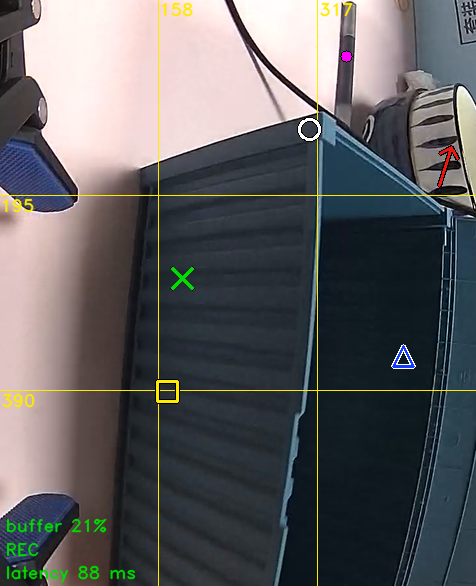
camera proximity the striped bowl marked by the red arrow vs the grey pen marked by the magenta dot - The striped bowl
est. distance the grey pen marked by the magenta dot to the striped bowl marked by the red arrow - 0.11 metres
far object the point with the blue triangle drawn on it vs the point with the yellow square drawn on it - The point with the blue triangle drawn on it
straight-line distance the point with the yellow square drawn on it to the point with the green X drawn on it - 0.04 metres
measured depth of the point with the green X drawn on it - 0.18 metres
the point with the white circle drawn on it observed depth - 0.14 metres
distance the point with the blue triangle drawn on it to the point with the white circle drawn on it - 0.13 metres
